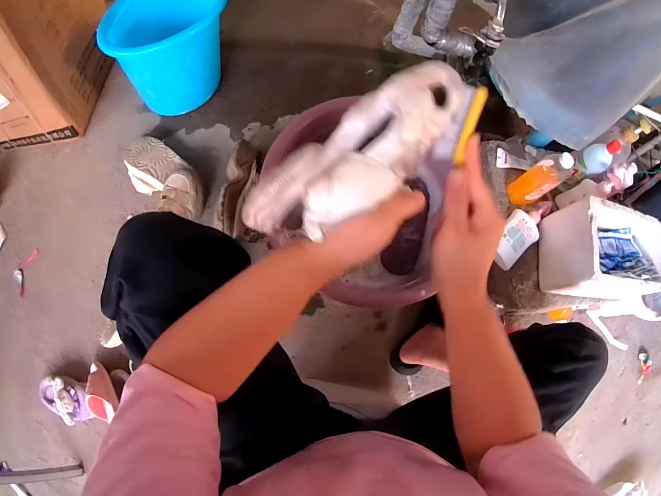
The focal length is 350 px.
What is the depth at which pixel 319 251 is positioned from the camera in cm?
24.9

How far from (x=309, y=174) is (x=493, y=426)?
276mm

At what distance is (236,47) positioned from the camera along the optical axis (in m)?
0.948

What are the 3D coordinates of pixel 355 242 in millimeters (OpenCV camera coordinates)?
(17, -4, 247)

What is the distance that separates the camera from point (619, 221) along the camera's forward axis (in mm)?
520

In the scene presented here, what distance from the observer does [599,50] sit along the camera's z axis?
14.87 inches

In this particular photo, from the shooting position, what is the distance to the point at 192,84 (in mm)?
746

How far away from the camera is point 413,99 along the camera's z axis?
8.96 inches

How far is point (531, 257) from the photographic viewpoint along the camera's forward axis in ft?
2.138

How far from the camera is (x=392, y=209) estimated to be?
0.243m

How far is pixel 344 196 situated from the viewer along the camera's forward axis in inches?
9.10

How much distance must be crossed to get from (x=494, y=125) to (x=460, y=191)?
35.94 inches

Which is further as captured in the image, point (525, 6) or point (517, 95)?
point (517, 95)

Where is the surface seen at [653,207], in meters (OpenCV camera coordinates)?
(1.095, -0.117, 0.796)

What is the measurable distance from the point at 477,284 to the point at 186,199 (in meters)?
0.647

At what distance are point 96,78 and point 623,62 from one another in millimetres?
1317

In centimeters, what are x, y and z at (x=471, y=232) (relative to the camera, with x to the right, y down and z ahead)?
(11.0, -1.2, 25.6)

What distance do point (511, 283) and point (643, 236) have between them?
13.71 inches

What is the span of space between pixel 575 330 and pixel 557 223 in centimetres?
25.8

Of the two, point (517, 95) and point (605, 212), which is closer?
point (605, 212)
